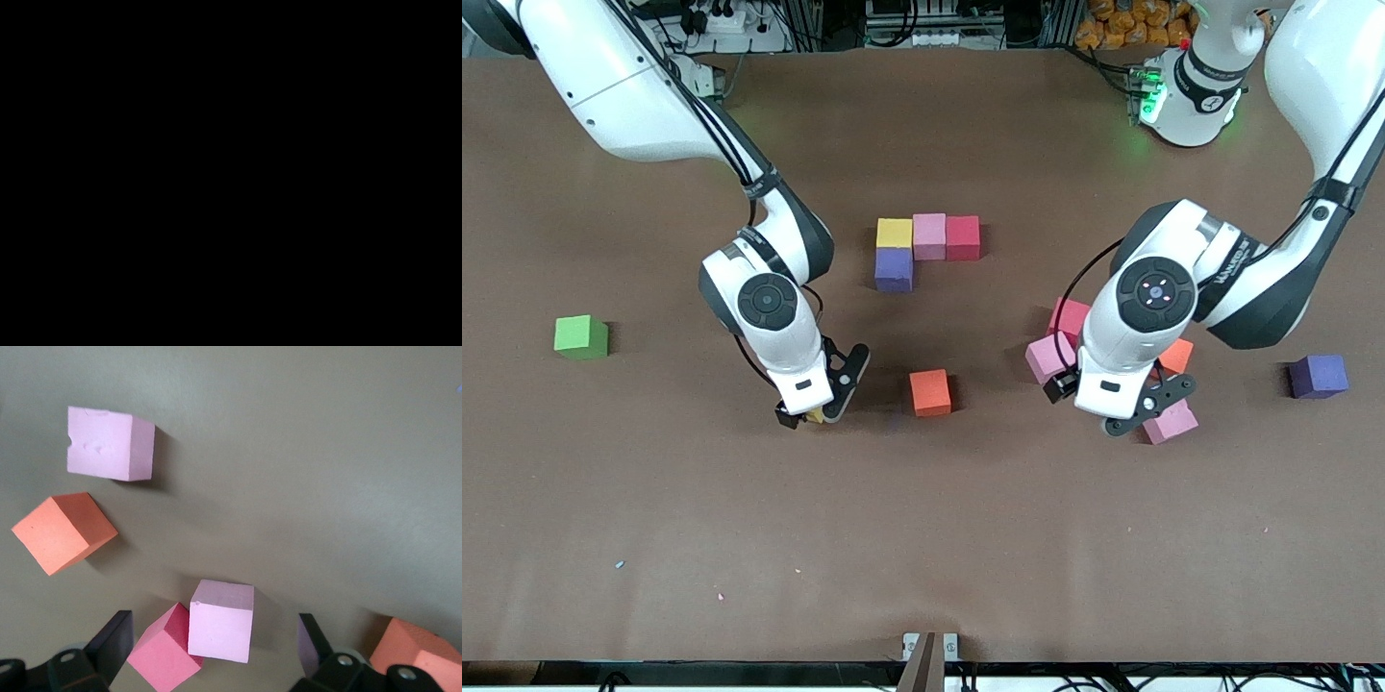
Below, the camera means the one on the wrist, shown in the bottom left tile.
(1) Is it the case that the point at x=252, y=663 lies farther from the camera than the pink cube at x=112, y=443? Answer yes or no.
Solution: Yes.
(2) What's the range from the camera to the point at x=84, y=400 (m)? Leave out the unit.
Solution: 0.311
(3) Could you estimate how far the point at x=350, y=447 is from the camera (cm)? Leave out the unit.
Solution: 29.2
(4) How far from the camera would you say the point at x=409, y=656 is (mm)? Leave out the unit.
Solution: 275
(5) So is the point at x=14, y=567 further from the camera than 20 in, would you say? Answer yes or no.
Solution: No.
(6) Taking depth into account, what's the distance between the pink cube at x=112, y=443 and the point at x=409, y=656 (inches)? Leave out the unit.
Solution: 13.9
